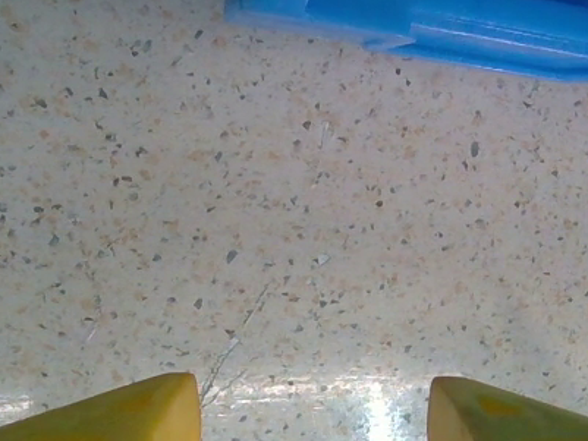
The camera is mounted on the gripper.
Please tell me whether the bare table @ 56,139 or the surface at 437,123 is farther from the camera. The surface at 437,123.
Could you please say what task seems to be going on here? The gripper seems to be held open over a speckled surface near a blue object, though the exact task isn't clear.
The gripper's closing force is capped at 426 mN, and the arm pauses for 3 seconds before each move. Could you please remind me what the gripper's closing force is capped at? The gripper's closing force is capped at 426 mN.
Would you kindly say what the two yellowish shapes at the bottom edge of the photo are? They appear to be the fingers of the gripper that carries the camera.
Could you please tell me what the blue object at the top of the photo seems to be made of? It seems to be made of shiny, smooth plastic.
